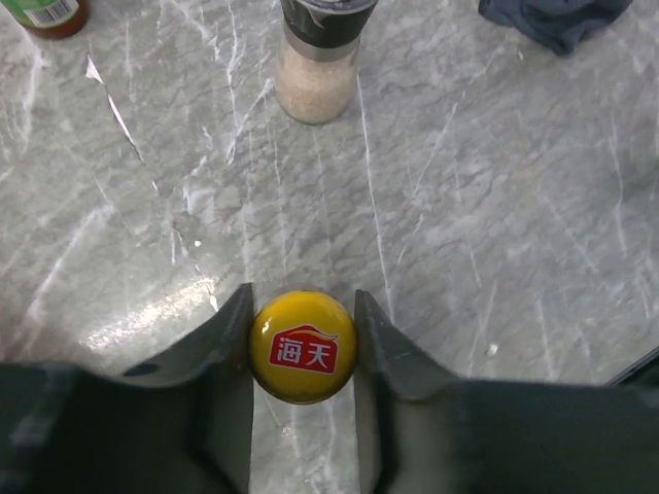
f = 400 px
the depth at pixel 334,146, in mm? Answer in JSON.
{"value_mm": 328}
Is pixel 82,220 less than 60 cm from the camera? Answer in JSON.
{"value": true}
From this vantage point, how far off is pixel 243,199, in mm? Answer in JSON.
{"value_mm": 313}
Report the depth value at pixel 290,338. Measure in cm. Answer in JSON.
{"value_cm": 11.1}
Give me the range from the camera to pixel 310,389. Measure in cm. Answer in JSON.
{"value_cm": 11.1}
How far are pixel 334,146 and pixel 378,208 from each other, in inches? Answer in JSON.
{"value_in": 2.4}
